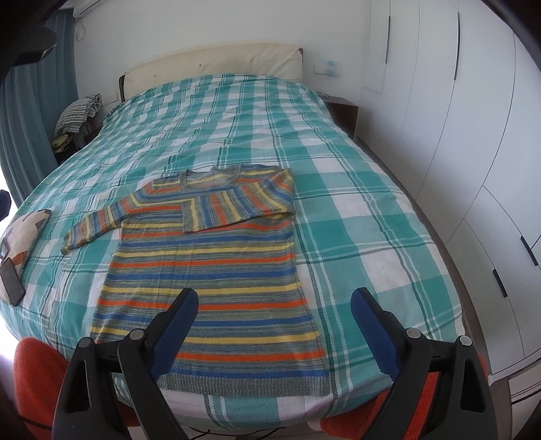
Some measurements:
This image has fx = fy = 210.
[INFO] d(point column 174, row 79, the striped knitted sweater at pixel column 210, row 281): 71.9 in.
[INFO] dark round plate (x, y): No dark round plate visible.
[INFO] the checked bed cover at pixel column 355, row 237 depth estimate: 15.1 in.
